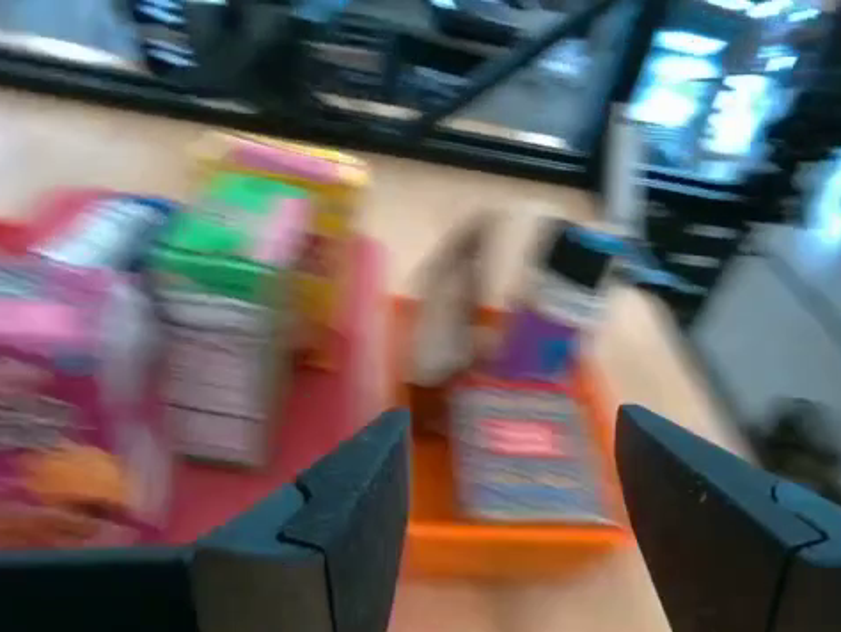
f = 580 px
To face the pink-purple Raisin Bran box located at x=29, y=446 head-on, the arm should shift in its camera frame down.
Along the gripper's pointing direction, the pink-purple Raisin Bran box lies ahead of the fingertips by 0.068 metres.
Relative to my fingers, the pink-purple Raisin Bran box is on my left.
